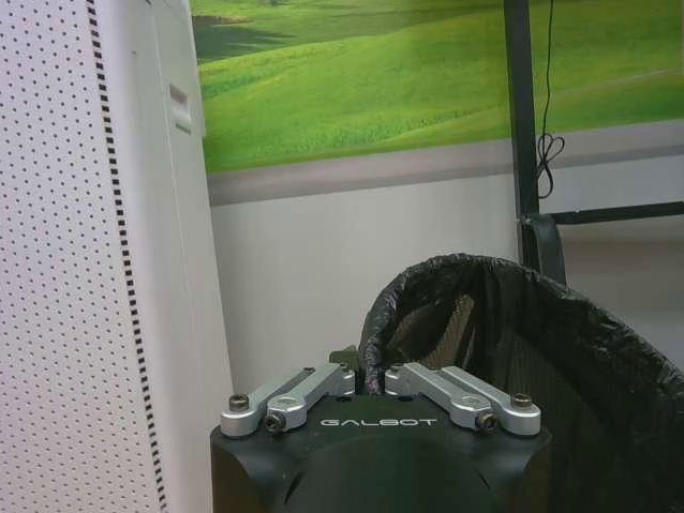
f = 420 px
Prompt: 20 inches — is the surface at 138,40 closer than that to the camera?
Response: no

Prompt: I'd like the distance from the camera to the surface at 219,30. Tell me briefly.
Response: Somewhere near 42.0 inches.

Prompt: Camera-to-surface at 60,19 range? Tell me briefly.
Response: Roughly 21.8 inches.

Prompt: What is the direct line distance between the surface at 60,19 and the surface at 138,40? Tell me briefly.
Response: About 3.7 inches apart.

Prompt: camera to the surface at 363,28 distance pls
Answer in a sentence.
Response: I'd say 41.0 inches.

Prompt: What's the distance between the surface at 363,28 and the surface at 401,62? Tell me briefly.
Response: 4.9 inches or so.

